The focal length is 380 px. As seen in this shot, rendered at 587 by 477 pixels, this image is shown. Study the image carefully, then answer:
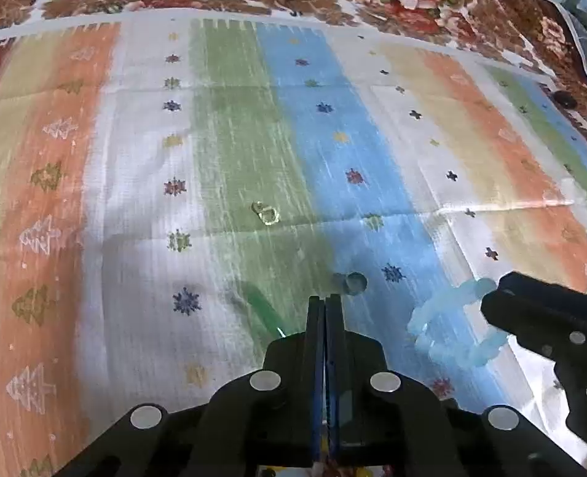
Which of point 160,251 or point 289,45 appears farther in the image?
point 289,45

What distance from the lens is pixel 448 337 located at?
320 millimetres

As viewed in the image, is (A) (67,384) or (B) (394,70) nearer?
(A) (67,384)

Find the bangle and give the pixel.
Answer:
[262, 310]

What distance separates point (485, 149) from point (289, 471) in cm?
50.2

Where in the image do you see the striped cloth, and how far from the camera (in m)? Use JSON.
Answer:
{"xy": [70, 241], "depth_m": 0.289}

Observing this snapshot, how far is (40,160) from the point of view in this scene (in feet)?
1.059

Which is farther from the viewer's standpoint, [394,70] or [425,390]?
[394,70]

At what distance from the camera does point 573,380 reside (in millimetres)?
95

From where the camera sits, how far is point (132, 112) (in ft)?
1.263

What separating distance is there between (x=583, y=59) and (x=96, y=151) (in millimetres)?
1412

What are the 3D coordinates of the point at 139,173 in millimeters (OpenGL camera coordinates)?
(-151, 61, -345)

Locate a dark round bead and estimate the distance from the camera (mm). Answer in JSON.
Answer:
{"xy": [353, 283], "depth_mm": 332}

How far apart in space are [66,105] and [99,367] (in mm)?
309

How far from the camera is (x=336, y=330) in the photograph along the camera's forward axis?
0.101m

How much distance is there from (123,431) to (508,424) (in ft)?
0.247

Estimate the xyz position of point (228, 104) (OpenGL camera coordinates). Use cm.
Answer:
(-8.0, 15.9, -42.8)

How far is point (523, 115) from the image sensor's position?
2.054ft

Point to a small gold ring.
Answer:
(267, 214)

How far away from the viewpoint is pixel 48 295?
257 mm

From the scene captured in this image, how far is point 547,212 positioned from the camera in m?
0.466
